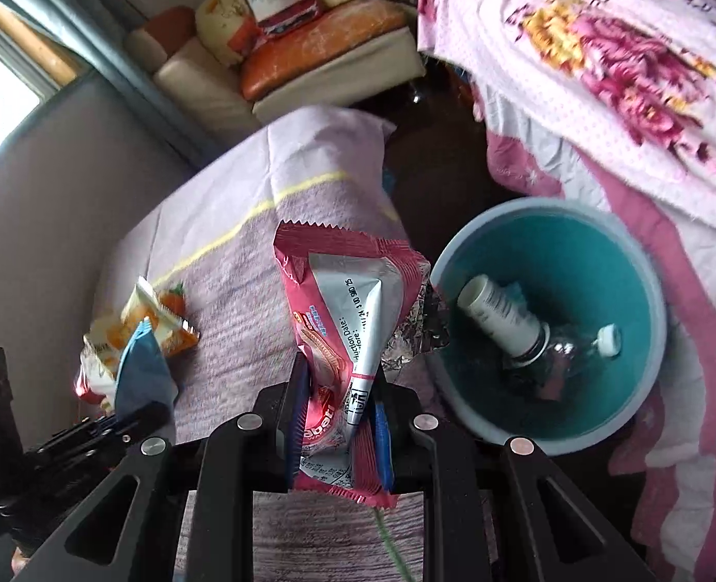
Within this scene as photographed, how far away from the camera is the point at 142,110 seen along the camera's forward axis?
30.59 inches

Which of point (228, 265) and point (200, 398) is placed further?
point (228, 265)

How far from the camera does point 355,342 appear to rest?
96 millimetres

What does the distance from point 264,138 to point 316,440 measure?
1.496ft

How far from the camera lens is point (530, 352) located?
31.6 cm

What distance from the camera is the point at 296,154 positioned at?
1.181 feet

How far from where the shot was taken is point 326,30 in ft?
2.759

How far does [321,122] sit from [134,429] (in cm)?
41.6

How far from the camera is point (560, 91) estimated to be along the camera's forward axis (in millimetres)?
262

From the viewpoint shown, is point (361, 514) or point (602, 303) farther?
point (602, 303)

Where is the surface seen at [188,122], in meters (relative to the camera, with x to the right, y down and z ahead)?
(-0.583, -0.588, 0.883)

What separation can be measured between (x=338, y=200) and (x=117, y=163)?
907 millimetres

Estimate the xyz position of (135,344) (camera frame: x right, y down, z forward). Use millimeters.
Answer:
(-146, 37, 171)

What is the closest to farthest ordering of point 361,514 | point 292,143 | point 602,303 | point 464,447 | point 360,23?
point 464,447, point 361,514, point 602,303, point 292,143, point 360,23

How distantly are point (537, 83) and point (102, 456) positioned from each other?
0.543 meters

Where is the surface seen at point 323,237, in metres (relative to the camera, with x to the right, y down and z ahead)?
(-0.012, -0.018, 0.104)

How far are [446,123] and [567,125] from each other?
0.896 meters

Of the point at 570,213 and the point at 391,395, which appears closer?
the point at 391,395

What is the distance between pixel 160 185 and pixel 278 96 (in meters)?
0.526

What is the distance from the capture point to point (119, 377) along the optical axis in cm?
16.0

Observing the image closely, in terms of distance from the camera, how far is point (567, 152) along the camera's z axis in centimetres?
34.5

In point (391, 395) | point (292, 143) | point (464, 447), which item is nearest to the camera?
point (464, 447)

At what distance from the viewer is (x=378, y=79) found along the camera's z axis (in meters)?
0.955
